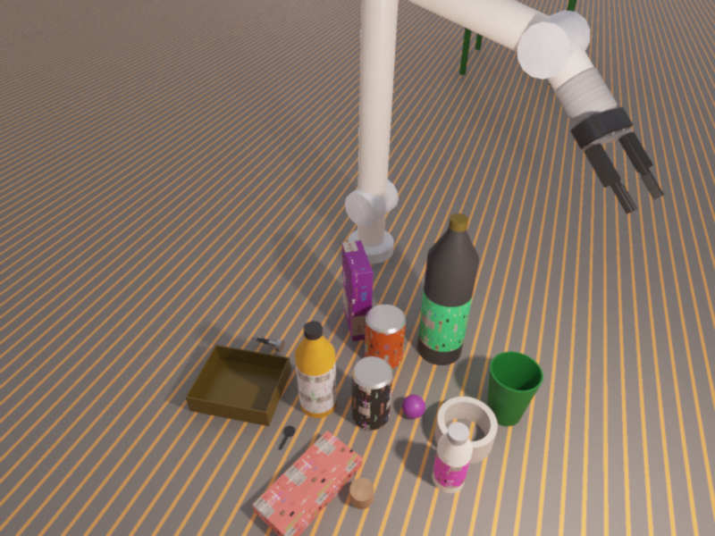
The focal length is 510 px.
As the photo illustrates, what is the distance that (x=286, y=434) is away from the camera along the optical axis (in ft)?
2.863

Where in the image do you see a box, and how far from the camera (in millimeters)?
(357, 288), 950 millimeters

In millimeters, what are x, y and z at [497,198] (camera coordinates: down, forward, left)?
(-197, 1463, -397)

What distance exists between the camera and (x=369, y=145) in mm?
1059

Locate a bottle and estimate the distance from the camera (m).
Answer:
(315, 372), 0.824 m

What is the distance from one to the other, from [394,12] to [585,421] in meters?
0.791

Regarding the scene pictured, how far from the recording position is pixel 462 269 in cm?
84.5

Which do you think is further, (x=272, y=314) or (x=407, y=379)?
(x=272, y=314)

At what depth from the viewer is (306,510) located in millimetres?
753

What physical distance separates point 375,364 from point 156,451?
0.391 meters

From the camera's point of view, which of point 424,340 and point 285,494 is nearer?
point 285,494

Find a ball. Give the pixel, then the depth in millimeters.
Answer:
(413, 406), 877 millimeters

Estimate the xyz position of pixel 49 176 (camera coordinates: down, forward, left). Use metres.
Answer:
(-0.277, 1.555, 0.930)

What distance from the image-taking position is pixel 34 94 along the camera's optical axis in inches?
81.32

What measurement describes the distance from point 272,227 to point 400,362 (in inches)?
21.80

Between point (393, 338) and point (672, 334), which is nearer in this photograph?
point (393, 338)

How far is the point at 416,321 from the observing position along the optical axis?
1086 millimetres

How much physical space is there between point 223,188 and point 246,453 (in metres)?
0.874

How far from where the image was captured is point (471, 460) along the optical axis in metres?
0.829

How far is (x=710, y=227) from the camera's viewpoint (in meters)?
1.355

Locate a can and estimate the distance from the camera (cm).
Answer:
(385, 333), 91.5 cm
